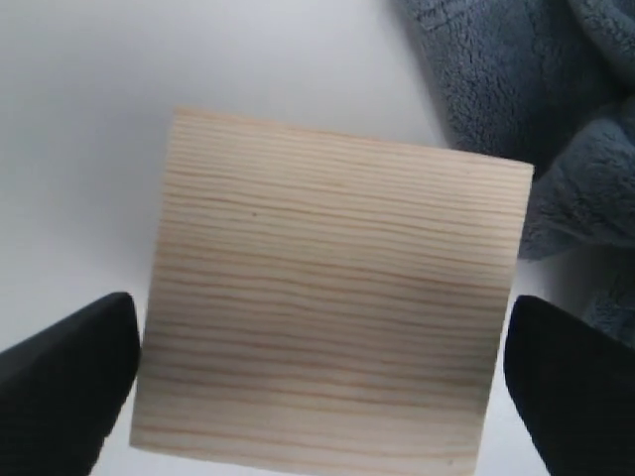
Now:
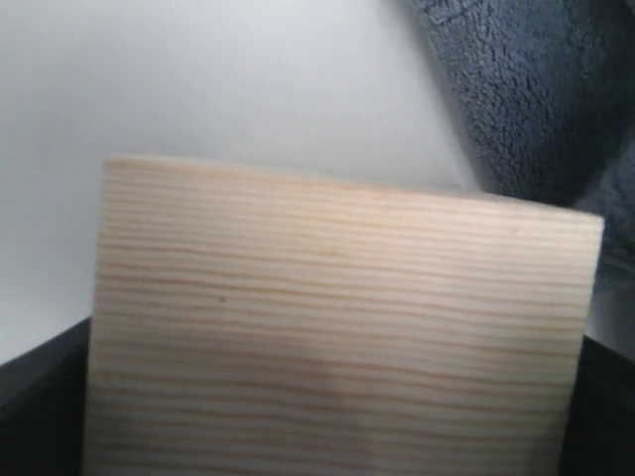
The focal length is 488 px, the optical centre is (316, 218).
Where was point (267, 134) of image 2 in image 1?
[281, 115]
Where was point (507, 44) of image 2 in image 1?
[482, 49]
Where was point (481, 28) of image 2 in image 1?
[462, 35]
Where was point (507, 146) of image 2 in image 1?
[479, 133]
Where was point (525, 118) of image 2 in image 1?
[495, 111]
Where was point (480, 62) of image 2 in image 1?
[460, 63]
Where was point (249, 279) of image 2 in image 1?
[277, 203]
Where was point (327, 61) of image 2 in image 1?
[334, 56]
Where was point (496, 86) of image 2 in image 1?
[472, 83]
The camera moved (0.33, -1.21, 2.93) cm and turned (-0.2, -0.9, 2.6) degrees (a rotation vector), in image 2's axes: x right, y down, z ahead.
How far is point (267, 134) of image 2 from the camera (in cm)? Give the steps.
Match in image 1: (281, 115)
Lens distortion: small
With the camera's turn undone = (281, 115) rotated by (0.2, 0.9, -2.6) degrees = (284, 115)
Disparity in y = 115 - 134 = -19 px
Pixels from centre = 115 - 218 = -103 px
Depth = (focal length × move down - pixels from centre × move ahead) / disparity = (488 × (-1.21) - (-103) × 2.93) / (-19) = (-590.48 - (-301.79)) / (-19) = -288.69 / (-19) = 15.2 cm
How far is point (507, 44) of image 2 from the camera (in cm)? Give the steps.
Match in image 1: (482, 49)
Lens distortion: small
With the camera's turn undone = (482, 49) rotated by (0.2, 0.9, -2.6) degrees = (483, 39)
Disparity in x = 483 - 507 = -24 px
Pixels from centre = 483 - 316 = 167 px
Depth = (focal length × move right - pixels from centre × move ahead) / disparity = (488 × 0.33 - 167 × 2.93) / (-24) = (161.04 - 489.31) / (-24) = -328.27 / (-24) = 13.7 cm
